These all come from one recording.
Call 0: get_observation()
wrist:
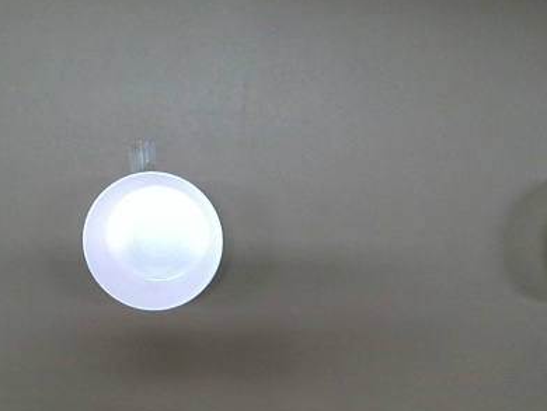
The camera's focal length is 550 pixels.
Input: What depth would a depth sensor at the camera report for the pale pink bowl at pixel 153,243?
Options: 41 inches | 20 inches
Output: 20 inches
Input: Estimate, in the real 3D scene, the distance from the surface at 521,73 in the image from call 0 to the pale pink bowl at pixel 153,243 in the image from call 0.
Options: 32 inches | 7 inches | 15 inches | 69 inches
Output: 15 inches
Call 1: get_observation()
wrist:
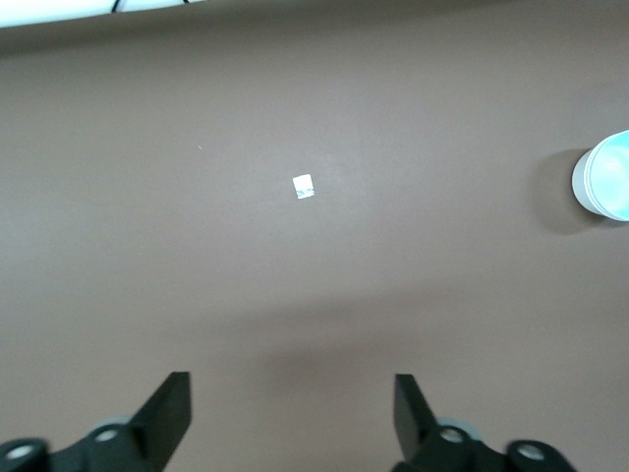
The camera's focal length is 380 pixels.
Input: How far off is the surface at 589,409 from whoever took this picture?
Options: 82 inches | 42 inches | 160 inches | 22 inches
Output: 22 inches
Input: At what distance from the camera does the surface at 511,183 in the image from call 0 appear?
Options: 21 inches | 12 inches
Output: 21 inches
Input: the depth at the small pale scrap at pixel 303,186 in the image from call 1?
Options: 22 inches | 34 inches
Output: 22 inches
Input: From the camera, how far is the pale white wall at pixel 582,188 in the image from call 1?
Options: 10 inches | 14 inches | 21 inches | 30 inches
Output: 21 inches
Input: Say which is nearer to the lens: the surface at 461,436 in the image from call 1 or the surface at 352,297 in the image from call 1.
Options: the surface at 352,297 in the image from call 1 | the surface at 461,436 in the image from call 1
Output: the surface at 461,436 in the image from call 1
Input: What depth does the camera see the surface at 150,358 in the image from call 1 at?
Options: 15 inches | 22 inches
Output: 22 inches
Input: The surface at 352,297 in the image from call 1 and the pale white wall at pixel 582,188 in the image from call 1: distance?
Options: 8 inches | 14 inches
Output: 14 inches
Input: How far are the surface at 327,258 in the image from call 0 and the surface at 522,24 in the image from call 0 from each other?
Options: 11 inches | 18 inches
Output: 11 inches
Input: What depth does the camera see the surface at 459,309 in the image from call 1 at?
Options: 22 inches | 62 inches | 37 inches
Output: 22 inches
